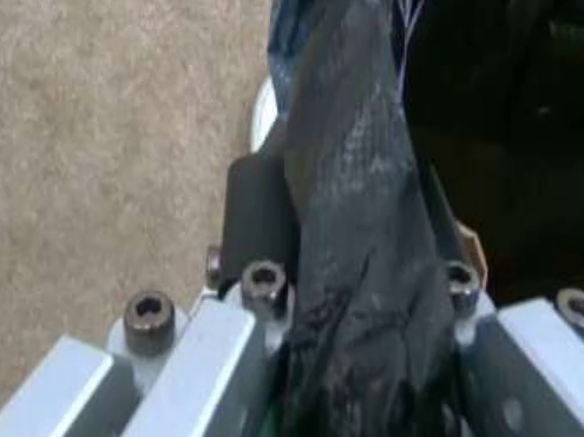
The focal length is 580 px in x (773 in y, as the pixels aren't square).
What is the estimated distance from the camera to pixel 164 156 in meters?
0.53

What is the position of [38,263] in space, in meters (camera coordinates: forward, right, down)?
(0.462, -0.204, 0.027)

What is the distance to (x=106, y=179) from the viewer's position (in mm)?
503

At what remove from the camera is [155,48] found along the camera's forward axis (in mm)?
554

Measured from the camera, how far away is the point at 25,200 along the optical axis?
0.47 meters

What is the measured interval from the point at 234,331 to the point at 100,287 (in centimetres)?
42.0

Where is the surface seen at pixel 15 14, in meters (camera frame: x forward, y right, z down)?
(0.498, -0.247, -0.137)

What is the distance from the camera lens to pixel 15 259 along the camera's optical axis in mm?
455

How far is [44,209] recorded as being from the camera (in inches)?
18.65

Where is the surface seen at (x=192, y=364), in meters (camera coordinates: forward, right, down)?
(0.083, -0.014, 0.015)

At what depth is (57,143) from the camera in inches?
19.28

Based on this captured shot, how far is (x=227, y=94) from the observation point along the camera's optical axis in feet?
1.90

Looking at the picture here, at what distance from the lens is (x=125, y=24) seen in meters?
0.55
